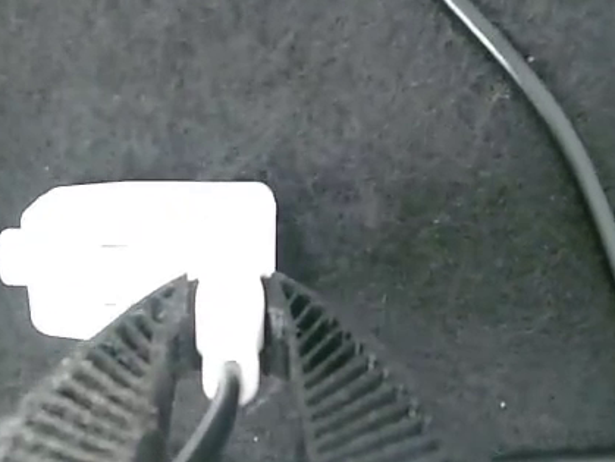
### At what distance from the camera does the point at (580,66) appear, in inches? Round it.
5 inches.

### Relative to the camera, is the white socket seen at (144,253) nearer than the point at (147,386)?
No.

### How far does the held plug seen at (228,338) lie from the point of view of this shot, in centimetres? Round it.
11 centimetres.

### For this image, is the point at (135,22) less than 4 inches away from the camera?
No.

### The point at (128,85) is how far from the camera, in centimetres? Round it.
14 centimetres.

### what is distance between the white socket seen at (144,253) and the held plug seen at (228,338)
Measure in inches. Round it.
1 inch.

